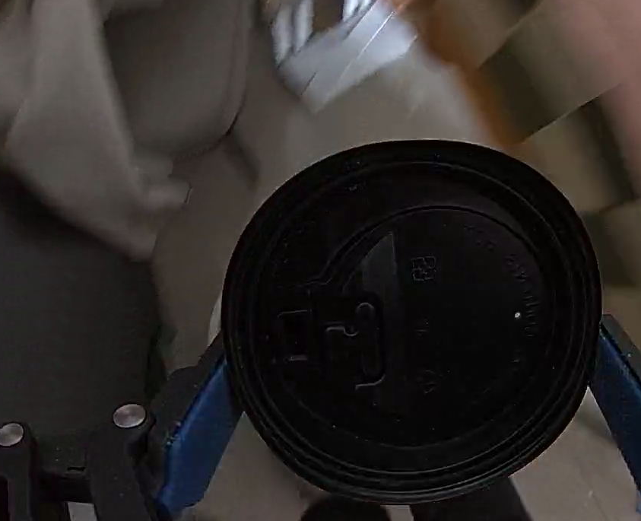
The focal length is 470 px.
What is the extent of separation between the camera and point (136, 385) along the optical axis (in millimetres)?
728

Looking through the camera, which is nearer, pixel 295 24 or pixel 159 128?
pixel 159 128

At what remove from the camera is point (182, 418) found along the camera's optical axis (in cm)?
9.0

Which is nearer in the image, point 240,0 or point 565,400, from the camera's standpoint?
point 565,400

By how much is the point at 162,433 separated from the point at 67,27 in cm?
45.7

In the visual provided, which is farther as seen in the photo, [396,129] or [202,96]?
[396,129]

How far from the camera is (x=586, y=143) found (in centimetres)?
27.5

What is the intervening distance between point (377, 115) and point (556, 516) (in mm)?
1043

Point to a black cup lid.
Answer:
(414, 322)

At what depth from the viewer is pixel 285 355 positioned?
0.357 ft

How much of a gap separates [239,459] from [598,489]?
85.4 centimetres

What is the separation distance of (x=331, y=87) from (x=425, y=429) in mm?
902

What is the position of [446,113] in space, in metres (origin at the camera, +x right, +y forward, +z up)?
(0.264, 0.929, 0.311)

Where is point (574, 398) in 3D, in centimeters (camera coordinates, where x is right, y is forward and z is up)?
(5.9, 9.8, -3.6)

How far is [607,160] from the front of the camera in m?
0.260

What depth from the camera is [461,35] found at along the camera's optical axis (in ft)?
1.197

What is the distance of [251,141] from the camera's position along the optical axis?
3.115ft

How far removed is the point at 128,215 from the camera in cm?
68.9
